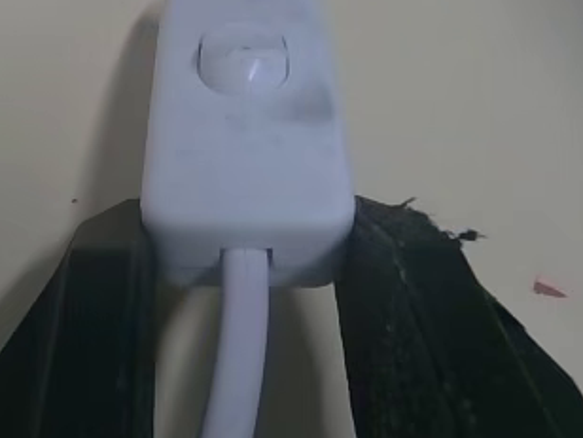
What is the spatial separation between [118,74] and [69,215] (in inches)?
1.14

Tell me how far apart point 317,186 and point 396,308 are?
0.018 m

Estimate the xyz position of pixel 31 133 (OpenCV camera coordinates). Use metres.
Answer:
(-0.039, -0.013, 0.107)

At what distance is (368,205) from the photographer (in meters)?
0.091

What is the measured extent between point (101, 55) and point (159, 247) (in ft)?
0.157

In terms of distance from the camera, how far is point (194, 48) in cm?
10.0

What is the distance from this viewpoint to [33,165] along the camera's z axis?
0.104m

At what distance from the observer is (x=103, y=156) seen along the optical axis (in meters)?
0.111

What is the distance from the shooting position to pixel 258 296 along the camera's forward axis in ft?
0.270

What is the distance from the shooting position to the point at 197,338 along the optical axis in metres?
0.103

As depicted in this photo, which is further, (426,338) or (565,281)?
(565,281)

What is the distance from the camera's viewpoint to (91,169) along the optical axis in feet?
0.357

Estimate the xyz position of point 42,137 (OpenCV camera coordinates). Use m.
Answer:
(-0.037, -0.012, 0.107)

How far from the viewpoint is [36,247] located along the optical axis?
0.098 metres

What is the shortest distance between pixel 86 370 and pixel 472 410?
0.033 metres

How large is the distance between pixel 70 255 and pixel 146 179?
1.4cm

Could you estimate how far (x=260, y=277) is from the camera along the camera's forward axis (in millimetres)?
84

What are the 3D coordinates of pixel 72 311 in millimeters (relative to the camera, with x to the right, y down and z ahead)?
(-21, 9, 71)
